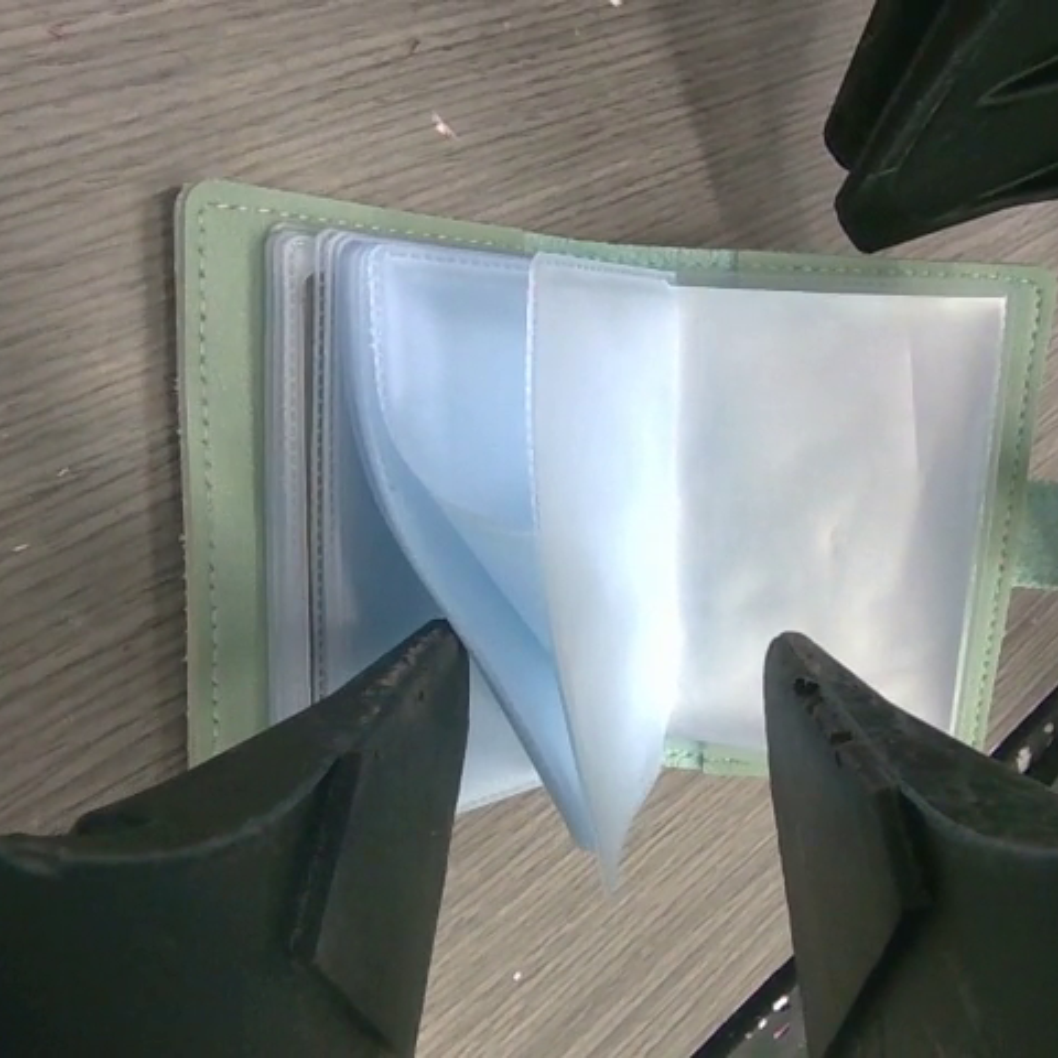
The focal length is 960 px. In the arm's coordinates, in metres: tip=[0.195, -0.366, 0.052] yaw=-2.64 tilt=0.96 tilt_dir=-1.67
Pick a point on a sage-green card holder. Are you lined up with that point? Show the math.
Sage-green card holder: pixel (214, 441)
Going straight down, the gripper lands at: (611, 649)
Offset right in the image: about -0.049 m
Offset up in the image: about 0.033 m
Image right, in the arm's axes = (cos(yaw), sin(yaw)) = (cos(-2.64), sin(-2.64)) = (-0.877, -0.481)
Image up, in the arm's axes = (-sin(yaw), cos(yaw)) = (0.481, -0.877)
Move = offset right * image right + offset up * image up = -0.049 * (-0.877, -0.481) + 0.033 * (0.481, -0.877) = (0.059, -0.005) m
Goal = tip + move = (0.195, -0.366) + (0.059, -0.005) = (0.254, -0.371) m
Length of the move = sqrt(0.059^2 + (-0.005)^2) = 0.059 m
Lined up (within 0.02 m)? 0.059 >= 0.02, so no
